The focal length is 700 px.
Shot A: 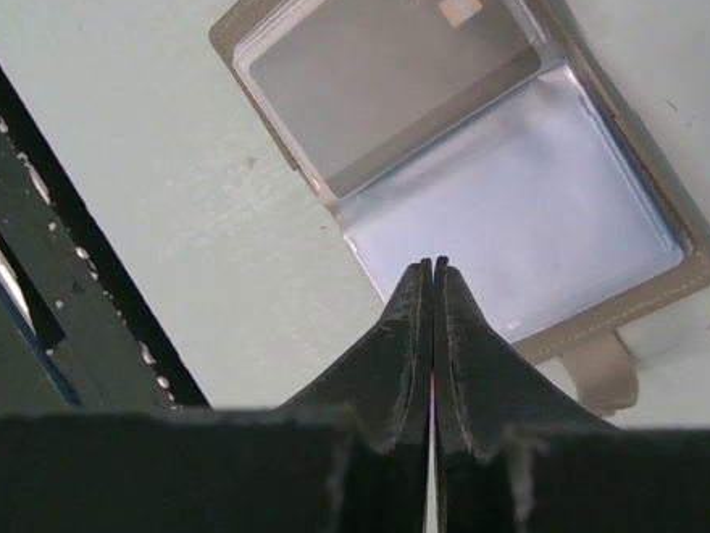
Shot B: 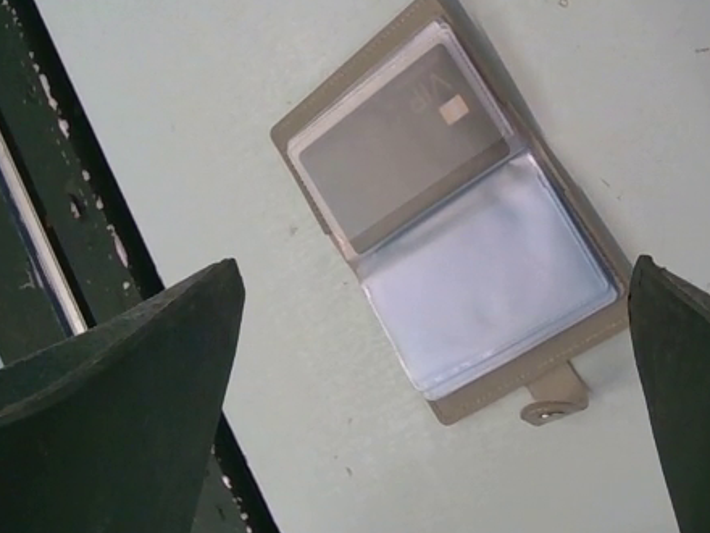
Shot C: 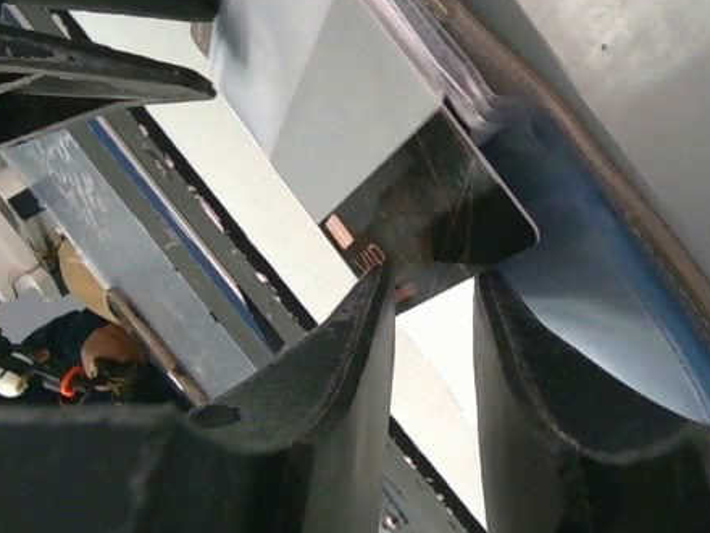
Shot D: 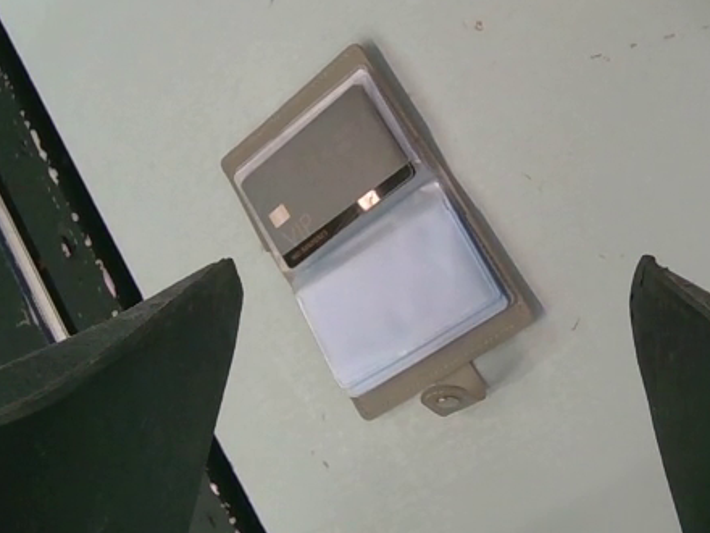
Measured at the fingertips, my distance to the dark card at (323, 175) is 0.204 meters.
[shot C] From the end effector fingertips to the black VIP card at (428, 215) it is 0.017 meters.
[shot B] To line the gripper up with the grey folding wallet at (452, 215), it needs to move 0.007 meters to the right.
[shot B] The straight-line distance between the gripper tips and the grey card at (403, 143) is 0.151 meters.
